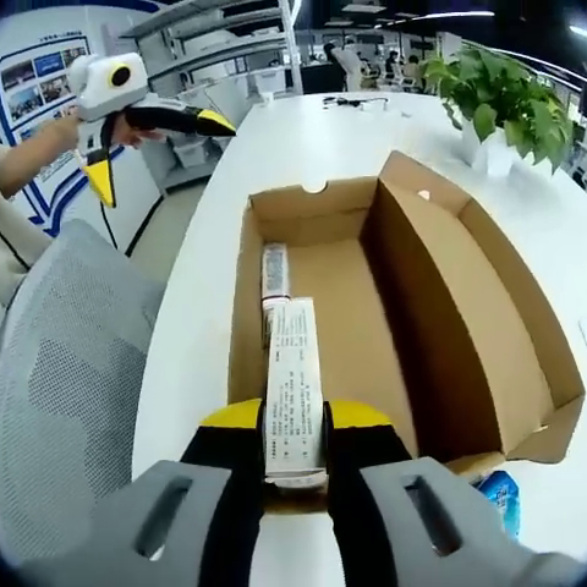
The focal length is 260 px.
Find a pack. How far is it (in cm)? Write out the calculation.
Location: (295, 385)
Edges: (265, 394), (322, 393)
Span in pixels = sqrt((322 - 265)^2 + (394 - 393)^2) = 57 px
Real span: about 2.7 cm
Depth = focal length * real span / span in pixels = 260 * 2.7 / 57 = 12.3 cm
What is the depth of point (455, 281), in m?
0.17
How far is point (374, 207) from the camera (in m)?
0.29
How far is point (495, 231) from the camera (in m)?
0.25
